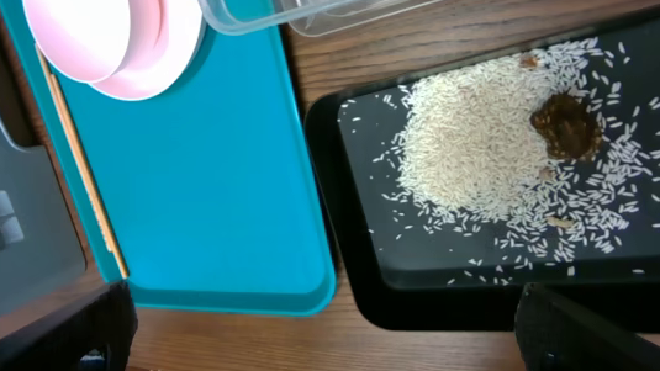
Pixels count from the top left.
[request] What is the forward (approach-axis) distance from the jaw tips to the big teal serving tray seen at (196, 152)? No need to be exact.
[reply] approximately 27 cm
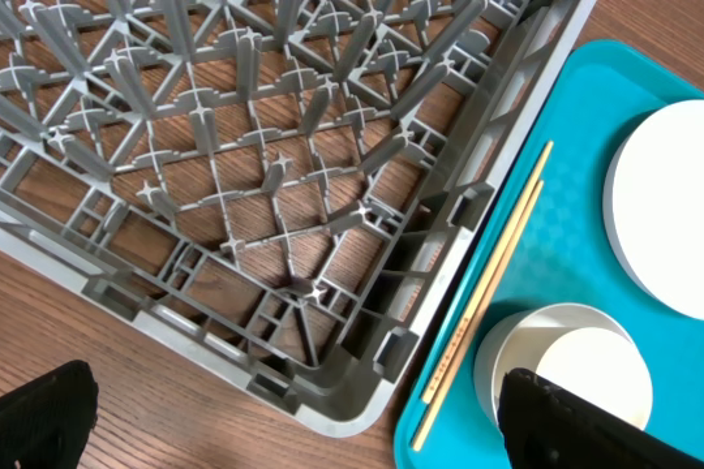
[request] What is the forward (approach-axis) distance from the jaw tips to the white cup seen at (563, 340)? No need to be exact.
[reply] approximately 13 cm
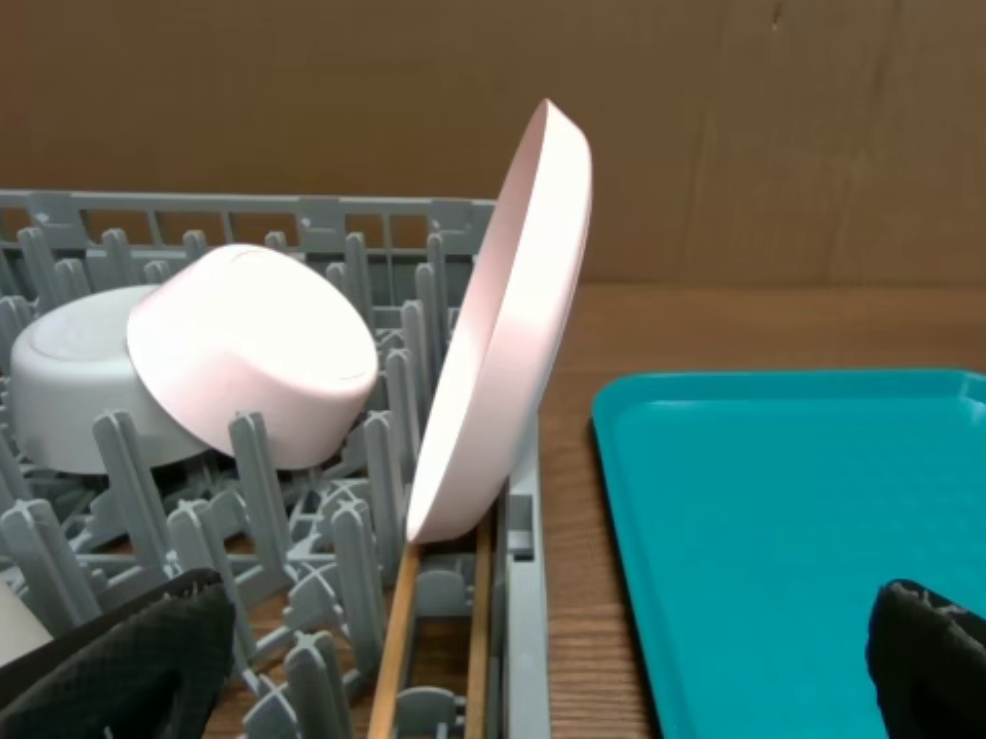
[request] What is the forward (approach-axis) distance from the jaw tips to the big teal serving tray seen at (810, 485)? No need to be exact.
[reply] approximately 24 cm
